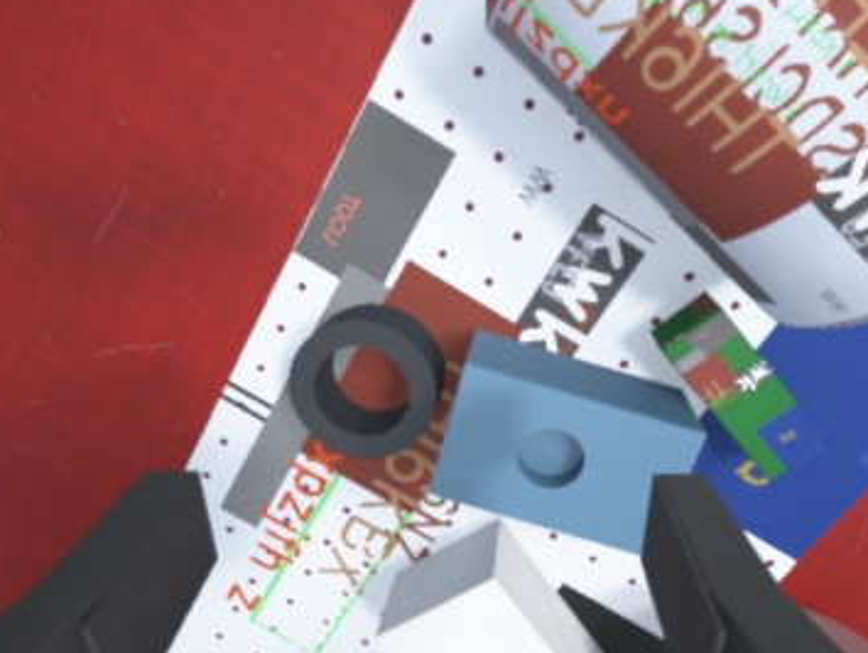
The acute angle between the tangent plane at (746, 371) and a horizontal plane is 0°.
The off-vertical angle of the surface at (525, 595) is 1°.
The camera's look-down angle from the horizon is 69°.
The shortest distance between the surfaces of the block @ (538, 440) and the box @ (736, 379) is 0.4 cm.
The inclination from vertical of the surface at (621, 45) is 51°.
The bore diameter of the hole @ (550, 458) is 2.0 cm.
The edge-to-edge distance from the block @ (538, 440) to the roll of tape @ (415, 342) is 0.5 cm.
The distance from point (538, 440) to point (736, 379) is 6.3 cm.
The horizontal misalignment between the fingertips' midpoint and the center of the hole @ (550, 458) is 3.4 cm.
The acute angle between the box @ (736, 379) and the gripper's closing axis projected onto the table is 48°.
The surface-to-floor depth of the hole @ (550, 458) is 0.7 cm.
